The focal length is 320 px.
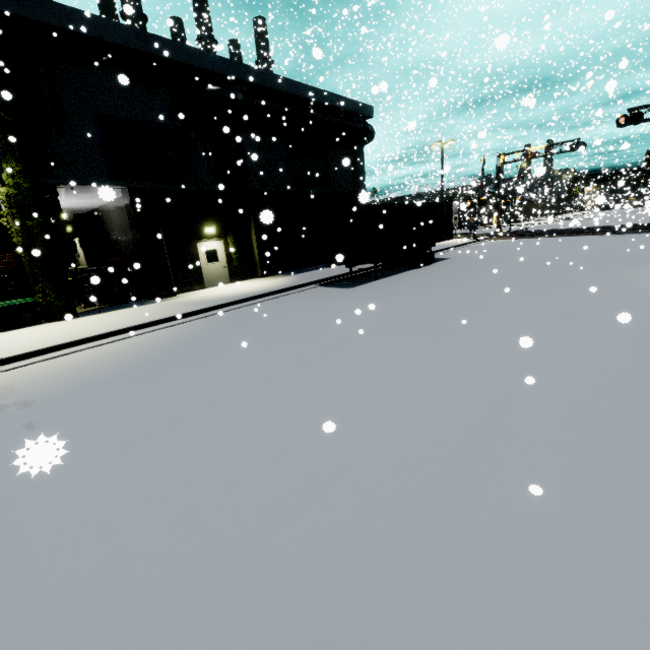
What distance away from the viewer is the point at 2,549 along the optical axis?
3.14 metres

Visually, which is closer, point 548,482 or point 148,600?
point 148,600

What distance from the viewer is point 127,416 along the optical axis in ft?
17.7

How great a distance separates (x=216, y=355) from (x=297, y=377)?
104 inches

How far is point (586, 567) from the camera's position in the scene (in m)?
2.48

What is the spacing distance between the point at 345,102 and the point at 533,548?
82.6 feet

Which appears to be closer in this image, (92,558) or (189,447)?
(92,558)

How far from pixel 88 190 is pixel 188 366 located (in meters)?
11.5

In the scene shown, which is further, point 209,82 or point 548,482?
point 209,82

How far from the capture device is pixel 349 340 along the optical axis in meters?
7.98

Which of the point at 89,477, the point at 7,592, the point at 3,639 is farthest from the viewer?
the point at 89,477

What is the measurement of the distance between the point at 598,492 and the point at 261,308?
11.0 m

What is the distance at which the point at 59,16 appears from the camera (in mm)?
11109

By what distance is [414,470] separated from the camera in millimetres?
3605

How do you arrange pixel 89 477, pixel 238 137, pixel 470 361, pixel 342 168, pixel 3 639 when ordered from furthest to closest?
1. pixel 342 168
2. pixel 238 137
3. pixel 470 361
4. pixel 89 477
5. pixel 3 639

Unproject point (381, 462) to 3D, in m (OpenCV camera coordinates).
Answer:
(0.66, 1.60, 3.79)

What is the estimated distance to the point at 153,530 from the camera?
318cm

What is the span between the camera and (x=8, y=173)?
437 inches

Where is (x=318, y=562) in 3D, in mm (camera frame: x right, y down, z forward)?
(-56, 1995, 2734)

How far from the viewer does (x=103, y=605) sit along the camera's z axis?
2.55 meters

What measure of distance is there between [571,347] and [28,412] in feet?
33.6

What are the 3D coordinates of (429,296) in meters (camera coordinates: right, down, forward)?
(3.78, -1.05, 11.80)

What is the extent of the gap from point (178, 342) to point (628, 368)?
9948 mm
